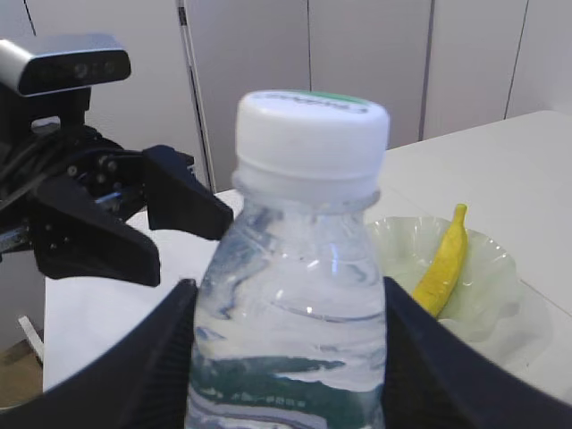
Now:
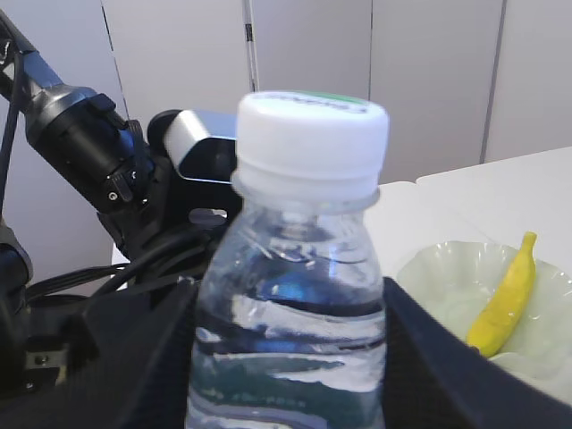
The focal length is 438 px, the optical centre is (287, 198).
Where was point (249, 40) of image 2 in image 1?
[183, 24]
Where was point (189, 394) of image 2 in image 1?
on the gripper
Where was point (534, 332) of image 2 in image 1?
[467, 298]
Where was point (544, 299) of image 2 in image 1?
[476, 266]
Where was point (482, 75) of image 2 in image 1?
[416, 55]
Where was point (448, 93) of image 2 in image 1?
[385, 74]
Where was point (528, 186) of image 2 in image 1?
[460, 160]
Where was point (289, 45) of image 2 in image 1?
[224, 28]
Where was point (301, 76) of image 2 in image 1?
[239, 60]
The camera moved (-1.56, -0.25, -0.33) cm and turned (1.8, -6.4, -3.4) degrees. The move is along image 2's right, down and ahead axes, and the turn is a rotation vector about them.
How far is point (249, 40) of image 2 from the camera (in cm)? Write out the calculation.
In image 1: (183, 24)
Lens distortion: small
Without the rotation = (183, 24) rotated by (-1.8, 6.4, 3.4) degrees = (244, 39)
Disparity in x = 244 - 249 = -5 px, too small to triangulate
Depth ≈ 124.0 cm
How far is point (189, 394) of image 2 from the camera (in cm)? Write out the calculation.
In image 1: it moves with the camera, so can't triangulate
Depth ≈ 9.9 cm
